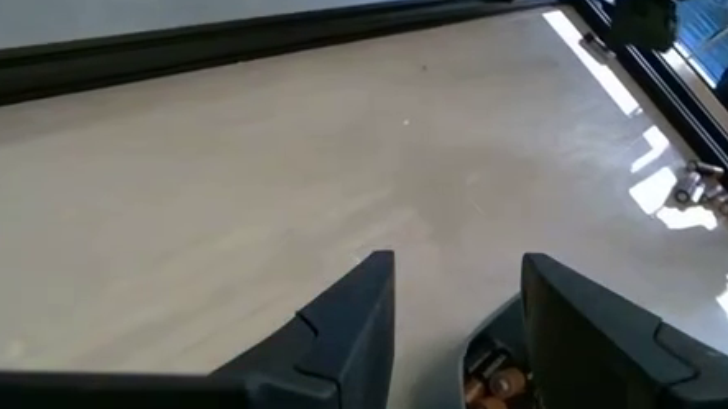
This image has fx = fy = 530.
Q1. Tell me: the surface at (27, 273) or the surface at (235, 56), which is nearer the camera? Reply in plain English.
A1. Should be the surface at (27, 273).

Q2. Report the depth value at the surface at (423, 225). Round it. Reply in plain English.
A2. The depth is 0.35m.

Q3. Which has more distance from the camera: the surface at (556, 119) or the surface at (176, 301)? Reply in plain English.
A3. The surface at (556, 119) is further away.

